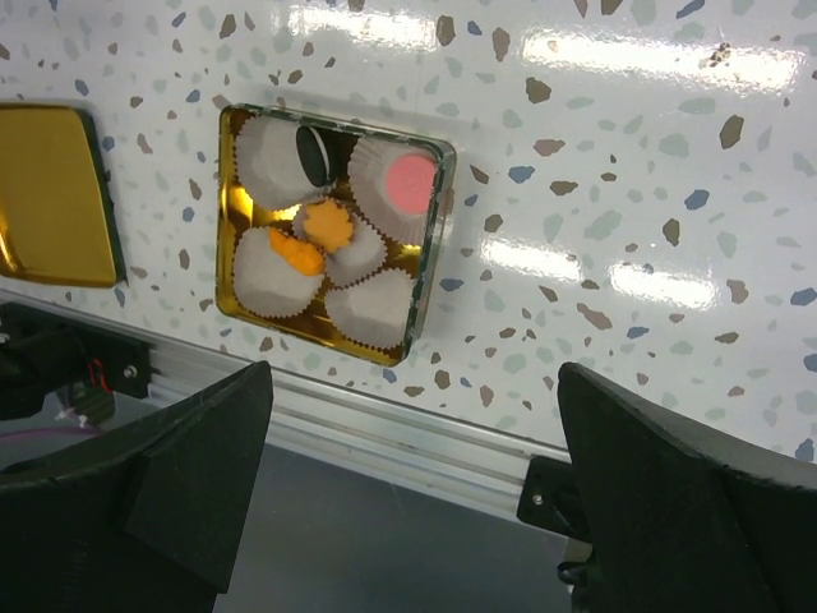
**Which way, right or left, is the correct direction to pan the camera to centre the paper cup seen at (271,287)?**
Left

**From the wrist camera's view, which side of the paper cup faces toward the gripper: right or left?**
Right

